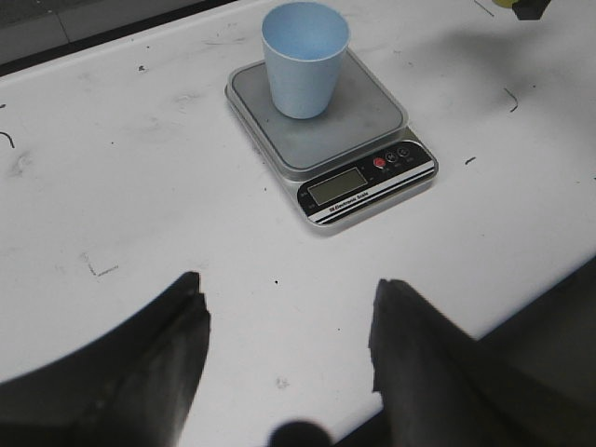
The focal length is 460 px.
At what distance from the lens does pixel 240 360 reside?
0.357 m

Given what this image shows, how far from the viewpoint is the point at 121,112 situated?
488 millimetres

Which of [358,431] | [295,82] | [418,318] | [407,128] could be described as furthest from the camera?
[407,128]

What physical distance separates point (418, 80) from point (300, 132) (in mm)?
187

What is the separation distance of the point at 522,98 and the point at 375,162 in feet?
0.715

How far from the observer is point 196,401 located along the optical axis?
0.337 meters

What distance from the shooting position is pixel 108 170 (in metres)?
0.447

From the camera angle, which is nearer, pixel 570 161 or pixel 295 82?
pixel 295 82

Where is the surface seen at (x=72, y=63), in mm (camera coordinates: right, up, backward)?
(-257, 158, -523)

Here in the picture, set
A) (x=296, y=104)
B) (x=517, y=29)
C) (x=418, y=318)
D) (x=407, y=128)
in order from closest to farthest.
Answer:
(x=418, y=318), (x=296, y=104), (x=407, y=128), (x=517, y=29)

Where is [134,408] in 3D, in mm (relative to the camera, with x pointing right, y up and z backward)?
(-27, -34, -75)

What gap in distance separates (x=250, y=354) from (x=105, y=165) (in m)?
0.236

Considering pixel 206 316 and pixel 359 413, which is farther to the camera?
pixel 359 413

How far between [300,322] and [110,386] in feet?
1.036

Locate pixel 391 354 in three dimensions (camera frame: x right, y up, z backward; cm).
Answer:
(2.2, -3.6, -10.8)

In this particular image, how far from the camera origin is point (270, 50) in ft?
1.224

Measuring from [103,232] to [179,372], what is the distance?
349 millimetres

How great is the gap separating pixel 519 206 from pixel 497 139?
85 millimetres

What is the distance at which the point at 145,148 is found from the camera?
1.522 feet

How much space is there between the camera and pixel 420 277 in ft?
1.318

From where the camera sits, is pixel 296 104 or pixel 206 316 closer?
pixel 206 316

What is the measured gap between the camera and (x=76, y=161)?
1.480 ft

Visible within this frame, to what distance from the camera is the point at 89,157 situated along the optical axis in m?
0.454
